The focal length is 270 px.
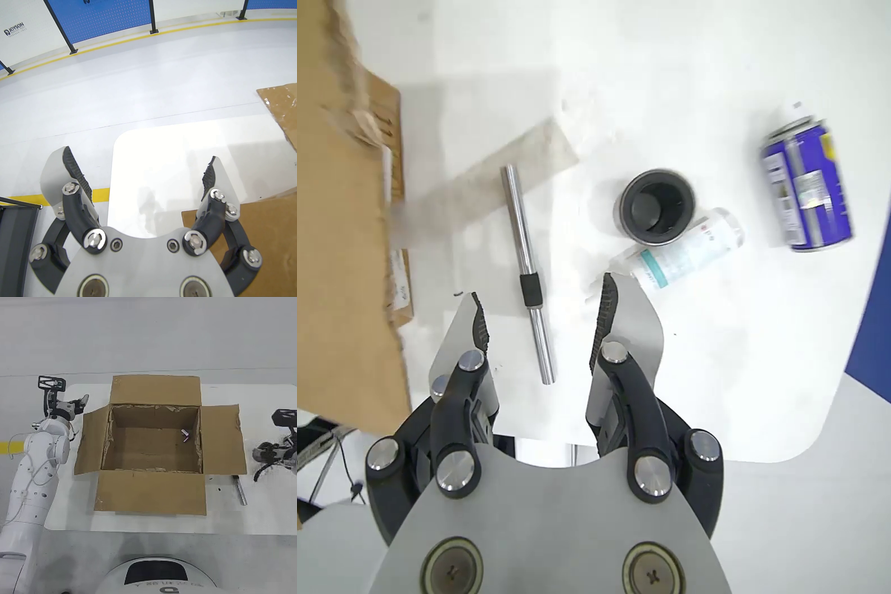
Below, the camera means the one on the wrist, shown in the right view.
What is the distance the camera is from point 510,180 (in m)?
0.252

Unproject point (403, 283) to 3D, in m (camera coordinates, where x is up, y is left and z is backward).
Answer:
(0.014, 0.213, -0.278)

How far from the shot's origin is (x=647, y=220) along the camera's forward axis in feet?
0.795

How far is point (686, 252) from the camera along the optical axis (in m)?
0.237

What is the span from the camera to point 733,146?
0.824 feet

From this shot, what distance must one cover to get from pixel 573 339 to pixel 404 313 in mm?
193

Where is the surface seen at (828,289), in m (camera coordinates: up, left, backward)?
(0.007, -0.240, -0.285)

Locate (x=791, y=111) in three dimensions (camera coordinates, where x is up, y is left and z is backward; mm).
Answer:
(170, -182, -242)

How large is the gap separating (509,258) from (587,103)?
6.59 inches

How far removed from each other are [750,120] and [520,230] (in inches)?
9.47

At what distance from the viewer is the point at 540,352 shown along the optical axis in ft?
0.978

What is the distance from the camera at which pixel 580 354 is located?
30.8 cm

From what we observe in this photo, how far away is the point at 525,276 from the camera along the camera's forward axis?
26.8 cm

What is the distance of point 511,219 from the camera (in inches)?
10.34

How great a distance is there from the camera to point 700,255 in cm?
23.9

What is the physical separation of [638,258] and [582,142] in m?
0.122
